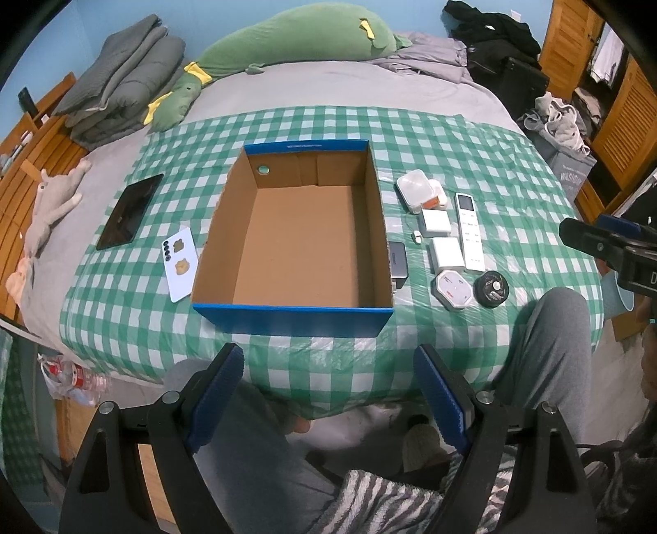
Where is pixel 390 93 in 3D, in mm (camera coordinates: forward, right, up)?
(623, 207, 585)

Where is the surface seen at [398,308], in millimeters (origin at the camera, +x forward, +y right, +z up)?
(350, 105, -45)

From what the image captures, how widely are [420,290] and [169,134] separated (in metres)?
0.835

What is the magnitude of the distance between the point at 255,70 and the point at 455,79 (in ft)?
2.602

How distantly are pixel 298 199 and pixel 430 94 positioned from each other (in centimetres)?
64.6

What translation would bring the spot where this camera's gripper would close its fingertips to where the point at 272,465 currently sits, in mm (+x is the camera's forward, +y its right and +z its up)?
(83, -58, -170)

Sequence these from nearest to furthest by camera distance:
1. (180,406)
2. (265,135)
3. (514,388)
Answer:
1. (180,406)
2. (514,388)
3. (265,135)

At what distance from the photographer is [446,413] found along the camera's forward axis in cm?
7.2

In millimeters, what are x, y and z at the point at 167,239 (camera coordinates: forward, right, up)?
(425, -314, 75)

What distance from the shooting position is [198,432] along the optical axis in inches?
2.48

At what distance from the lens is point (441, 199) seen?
41.1cm

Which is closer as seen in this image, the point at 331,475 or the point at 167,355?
the point at 167,355

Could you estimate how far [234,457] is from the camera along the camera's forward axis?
0.635 feet

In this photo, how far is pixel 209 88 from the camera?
2.388 feet

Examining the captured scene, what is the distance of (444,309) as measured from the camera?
0.347 metres

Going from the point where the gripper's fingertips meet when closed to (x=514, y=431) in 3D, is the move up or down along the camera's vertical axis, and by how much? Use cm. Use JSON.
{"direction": "down", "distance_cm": 1.7}

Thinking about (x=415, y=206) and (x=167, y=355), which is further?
(x=415, y=206)

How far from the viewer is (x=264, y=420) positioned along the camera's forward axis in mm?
271

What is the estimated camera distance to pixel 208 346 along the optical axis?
1.092ft

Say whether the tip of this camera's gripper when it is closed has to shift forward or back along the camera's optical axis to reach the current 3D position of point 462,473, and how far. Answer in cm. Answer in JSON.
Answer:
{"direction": "back", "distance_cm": 8.8}

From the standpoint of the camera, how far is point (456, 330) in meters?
0.330

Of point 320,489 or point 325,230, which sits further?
point 325,230

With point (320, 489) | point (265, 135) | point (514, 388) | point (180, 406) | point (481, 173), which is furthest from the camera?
point (265, 135)

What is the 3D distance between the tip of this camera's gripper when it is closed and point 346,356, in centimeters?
20.8

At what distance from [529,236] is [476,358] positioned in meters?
0.292

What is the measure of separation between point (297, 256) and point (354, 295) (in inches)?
4.35

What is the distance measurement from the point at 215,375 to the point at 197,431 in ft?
0.084
